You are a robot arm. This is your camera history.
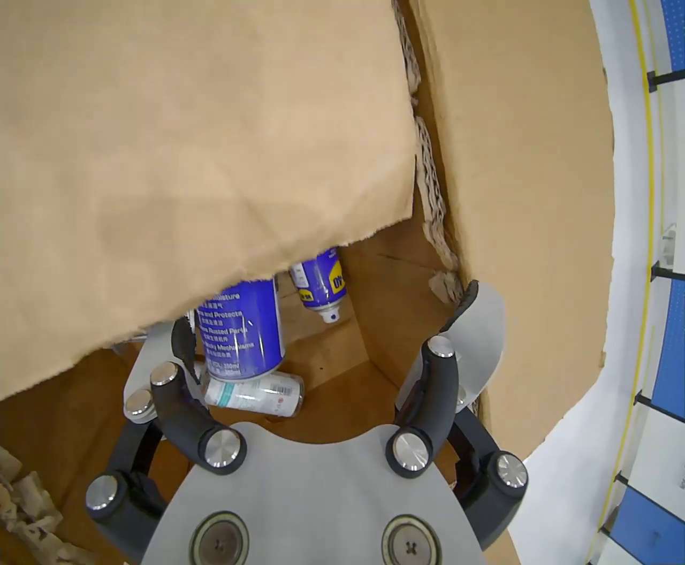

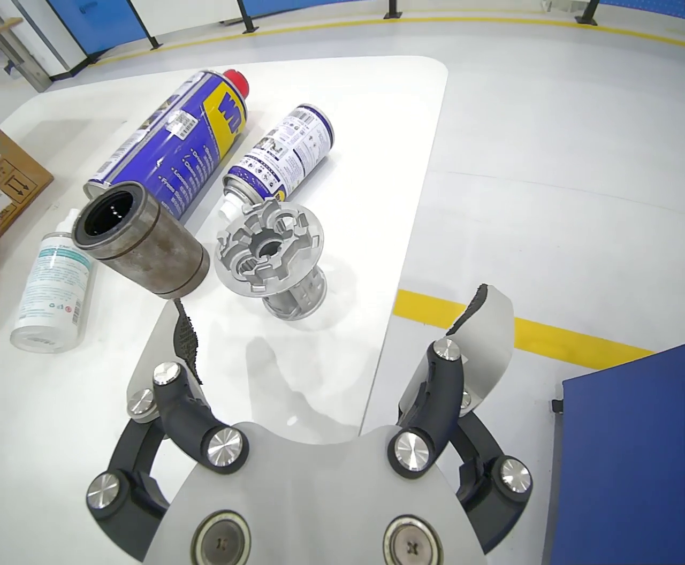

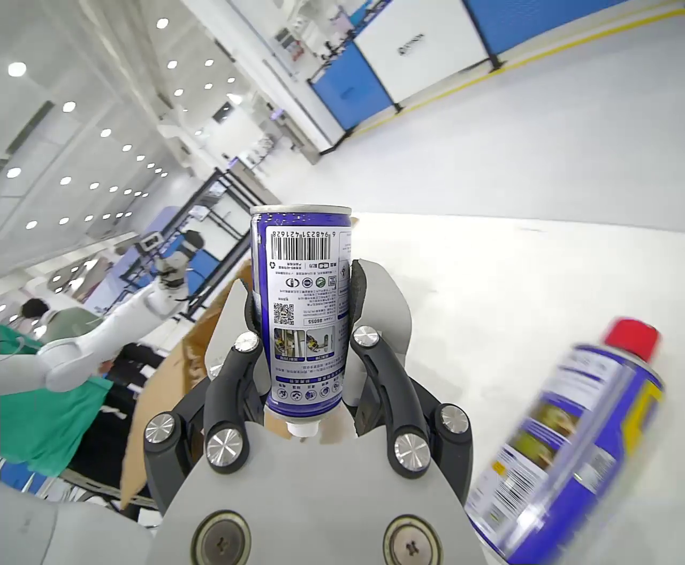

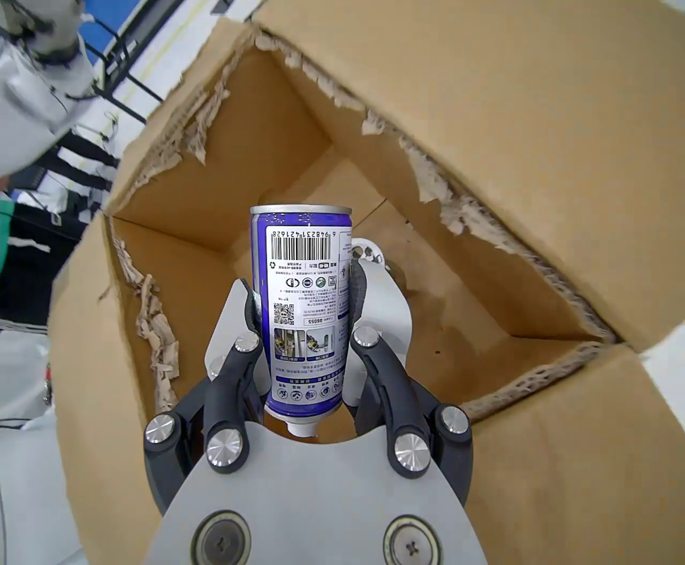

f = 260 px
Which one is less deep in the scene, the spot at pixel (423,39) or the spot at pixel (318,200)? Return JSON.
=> {"value": "spot at pixel (423,39)"}
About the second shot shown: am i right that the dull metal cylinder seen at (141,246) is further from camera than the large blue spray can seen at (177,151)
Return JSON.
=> {"value": false}
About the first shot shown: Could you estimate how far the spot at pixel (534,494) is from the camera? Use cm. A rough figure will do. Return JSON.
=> {"value_cm": 205}
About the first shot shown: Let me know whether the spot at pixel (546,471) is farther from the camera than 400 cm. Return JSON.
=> {"value": false}
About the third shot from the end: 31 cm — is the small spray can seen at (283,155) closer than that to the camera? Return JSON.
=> {"value": true}
